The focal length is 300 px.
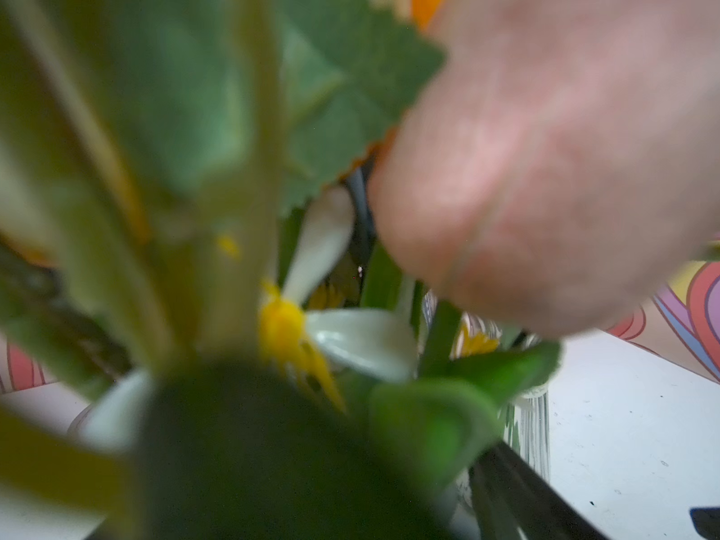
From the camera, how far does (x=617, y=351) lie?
0.530 metres

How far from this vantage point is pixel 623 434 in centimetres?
38.2

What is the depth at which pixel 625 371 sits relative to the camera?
483 millimetres

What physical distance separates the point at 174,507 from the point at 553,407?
48.2 cm

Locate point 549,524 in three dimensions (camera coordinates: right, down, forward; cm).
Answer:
(3.7, 4.7, 6.3)

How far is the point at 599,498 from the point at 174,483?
16.33 inches

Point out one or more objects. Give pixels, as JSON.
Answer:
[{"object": "blurred pink bloom", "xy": [585, 163]}]

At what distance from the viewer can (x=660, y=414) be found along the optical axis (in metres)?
0.408

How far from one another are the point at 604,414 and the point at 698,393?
152 millimetres

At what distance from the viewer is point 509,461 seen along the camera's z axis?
0.257 feet

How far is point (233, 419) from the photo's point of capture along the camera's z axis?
0.053 metres

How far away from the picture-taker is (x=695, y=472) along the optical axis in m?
0.338

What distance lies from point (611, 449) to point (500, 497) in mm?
405

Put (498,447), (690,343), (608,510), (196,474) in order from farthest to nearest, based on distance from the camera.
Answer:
1. (690,343)
2. (608,510)
3. (498,447)
4. (196,474)

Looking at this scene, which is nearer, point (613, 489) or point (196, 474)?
point (196, 474)

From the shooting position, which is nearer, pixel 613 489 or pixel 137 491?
pixel 137 491

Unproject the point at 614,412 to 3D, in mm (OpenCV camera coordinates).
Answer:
(325, 171, 410)

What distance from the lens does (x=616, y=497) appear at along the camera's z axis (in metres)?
0.316
